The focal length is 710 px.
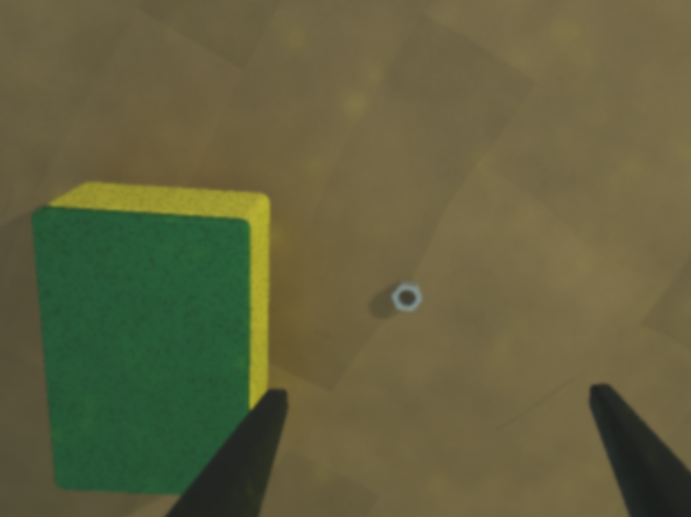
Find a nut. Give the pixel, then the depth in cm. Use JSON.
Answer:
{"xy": [406, 303], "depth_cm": 26.5}

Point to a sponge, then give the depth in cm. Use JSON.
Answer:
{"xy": [149, 329], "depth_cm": 23.8}

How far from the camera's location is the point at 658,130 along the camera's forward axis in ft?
0.77

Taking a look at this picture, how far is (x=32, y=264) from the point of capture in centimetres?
27.5

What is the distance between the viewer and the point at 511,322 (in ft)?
0.87

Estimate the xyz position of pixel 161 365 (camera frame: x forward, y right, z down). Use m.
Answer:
(0.243, -0.059, 0.034)

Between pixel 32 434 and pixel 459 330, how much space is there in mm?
173

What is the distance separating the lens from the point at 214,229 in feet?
0.74

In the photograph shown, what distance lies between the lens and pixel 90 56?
0.807ft

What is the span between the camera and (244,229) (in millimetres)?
224

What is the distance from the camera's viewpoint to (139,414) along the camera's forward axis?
25.0 centimetres

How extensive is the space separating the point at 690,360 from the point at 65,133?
243 mm

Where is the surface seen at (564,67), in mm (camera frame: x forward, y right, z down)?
(232, 74, -65)

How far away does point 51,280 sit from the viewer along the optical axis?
0.772 ft
